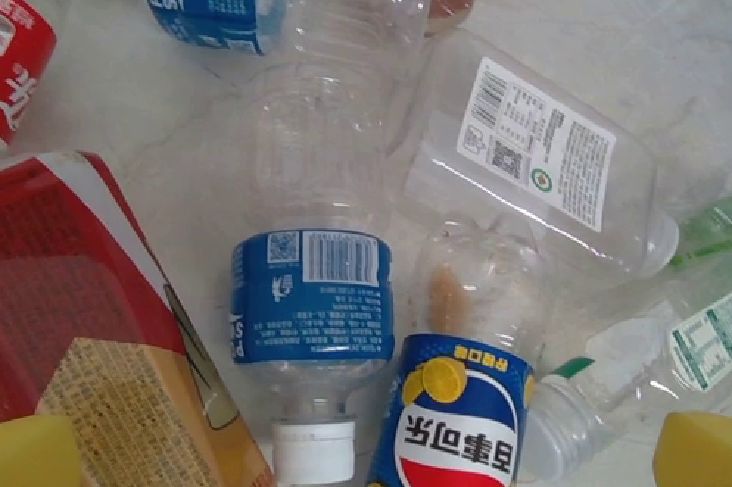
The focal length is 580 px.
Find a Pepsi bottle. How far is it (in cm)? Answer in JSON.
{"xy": [451, 462], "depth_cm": 20.6}
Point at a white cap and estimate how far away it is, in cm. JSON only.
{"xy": [315, 453], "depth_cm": 20.2}
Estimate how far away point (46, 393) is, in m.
0.160
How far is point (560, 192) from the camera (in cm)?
27.5
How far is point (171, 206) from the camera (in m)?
0.255
